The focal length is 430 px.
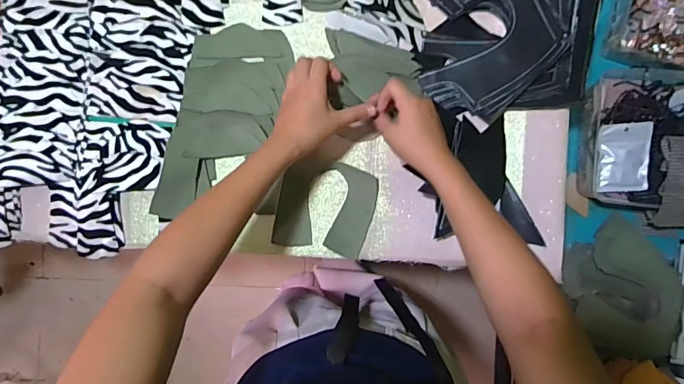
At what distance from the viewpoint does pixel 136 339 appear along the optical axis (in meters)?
0.294

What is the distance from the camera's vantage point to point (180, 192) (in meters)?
0.560

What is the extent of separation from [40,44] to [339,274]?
0.872 m

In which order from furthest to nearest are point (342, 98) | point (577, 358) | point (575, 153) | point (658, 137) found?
point (575, 153) → point (658, 137) → point (342, 98) → point (577, 358)

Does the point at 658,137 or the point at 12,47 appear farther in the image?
the point at 658,137

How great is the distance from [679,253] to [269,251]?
63.1 cm

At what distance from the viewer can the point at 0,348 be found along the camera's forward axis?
135.3cm

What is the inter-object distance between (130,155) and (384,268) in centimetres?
92.4

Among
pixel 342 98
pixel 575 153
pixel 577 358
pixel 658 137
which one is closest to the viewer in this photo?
pixel 577 358

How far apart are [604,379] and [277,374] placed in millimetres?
297

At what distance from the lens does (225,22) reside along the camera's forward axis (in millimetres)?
585

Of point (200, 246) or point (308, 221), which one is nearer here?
point (200, 246)

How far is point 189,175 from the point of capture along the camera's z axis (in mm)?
561

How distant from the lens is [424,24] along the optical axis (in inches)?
23.04

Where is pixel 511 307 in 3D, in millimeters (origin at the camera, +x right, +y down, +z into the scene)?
(155, 106, 402)

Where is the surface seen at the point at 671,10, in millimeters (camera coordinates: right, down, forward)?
(471, -259, 650)

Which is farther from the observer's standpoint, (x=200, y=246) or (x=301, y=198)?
(x=301, y=198)

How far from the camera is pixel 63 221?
22.28 inches

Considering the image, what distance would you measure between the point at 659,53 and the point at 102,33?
78.8cm

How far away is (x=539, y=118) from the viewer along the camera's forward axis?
57.2 centimetres

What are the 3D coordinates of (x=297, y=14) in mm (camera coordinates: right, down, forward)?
(-59, -236, 583)

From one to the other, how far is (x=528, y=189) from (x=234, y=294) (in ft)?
3.385

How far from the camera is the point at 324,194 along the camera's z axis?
1.915 ft
